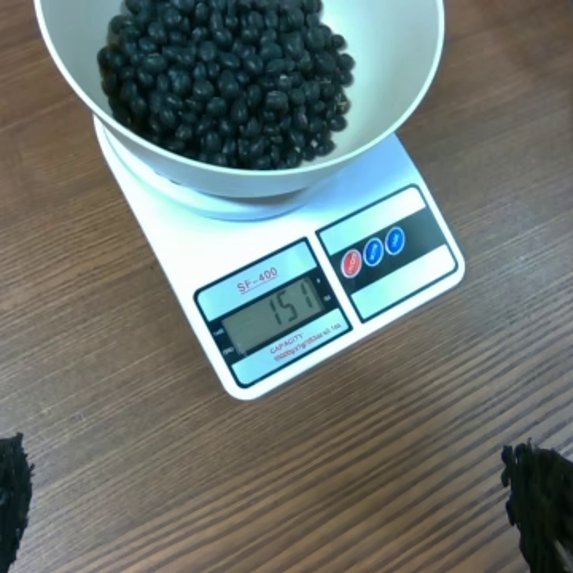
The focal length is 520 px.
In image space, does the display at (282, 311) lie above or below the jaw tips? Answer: Above
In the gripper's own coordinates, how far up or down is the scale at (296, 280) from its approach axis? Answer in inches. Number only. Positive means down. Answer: 1.7
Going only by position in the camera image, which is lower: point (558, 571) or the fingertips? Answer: Point (558, 571)
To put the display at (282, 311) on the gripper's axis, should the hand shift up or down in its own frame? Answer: down
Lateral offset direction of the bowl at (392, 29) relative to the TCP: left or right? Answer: right
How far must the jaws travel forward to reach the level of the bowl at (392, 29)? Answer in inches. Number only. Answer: 8.3
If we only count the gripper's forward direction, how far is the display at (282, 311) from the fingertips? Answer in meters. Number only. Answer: 0.165
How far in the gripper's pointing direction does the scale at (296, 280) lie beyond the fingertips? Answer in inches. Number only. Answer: 6.9
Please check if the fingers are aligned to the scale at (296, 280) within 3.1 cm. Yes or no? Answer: No
